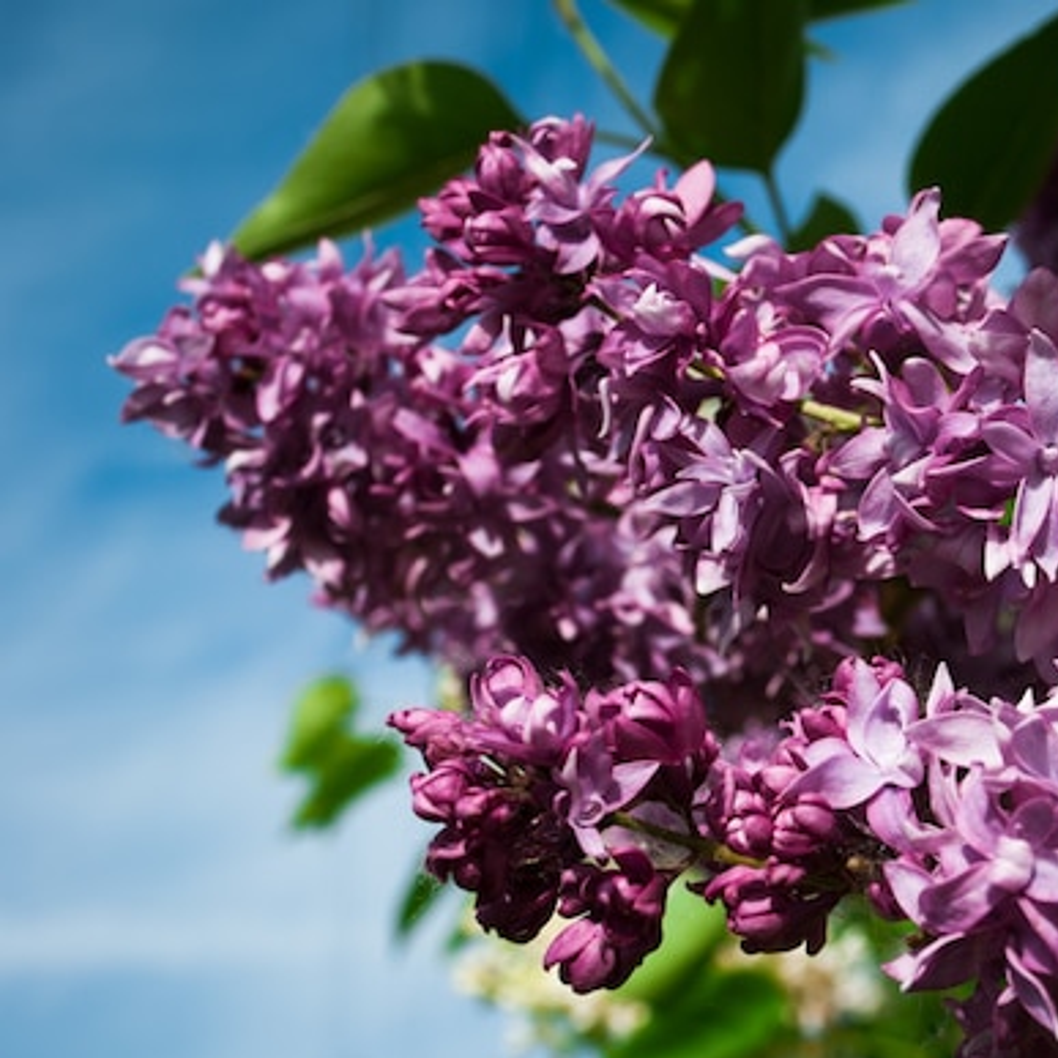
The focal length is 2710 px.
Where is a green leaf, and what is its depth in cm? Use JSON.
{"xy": [378, 154], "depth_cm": 37.8}
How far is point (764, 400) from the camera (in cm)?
27.8
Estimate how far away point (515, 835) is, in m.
0.27
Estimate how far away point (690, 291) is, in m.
0.28
